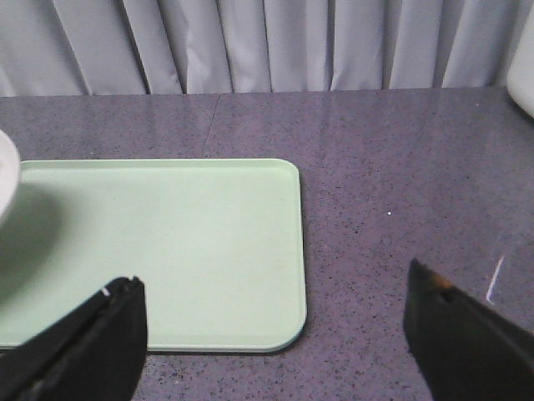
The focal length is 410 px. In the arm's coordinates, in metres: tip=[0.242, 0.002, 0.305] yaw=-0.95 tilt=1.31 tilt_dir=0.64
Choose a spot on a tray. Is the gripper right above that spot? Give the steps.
Tray: at (206, 230)
Going straight down, the gripper lands: below the picture
Error right in the picture ~ -0.079 m
Error up in the picture ~ 0.249 m
Picture right, in the arm's axes = (cos(yaw), sin(yaw)) = (cos(-0.95), sin(-0.95)) = (0.582, -0.813)
Picture up, in the arm's axes = (-sin(yaw), cos(yaw)) = (0.813, 0.582)
Move = error right * picture right + error up * picture up = -0.079 * (0.582, -0.813) + 0.249 * (0.813, 0.582) = (0.156, 0.209) m
New position = tip + move = (0.242, 0.002) + (0.156, 0.209) = (0.398, 0.211) m
Distance to move = sqrt(0.156**2 + 0.209**2) = 0.261 m
Lined up (within 0.02 m)? 0.261 >= 0.02, so no
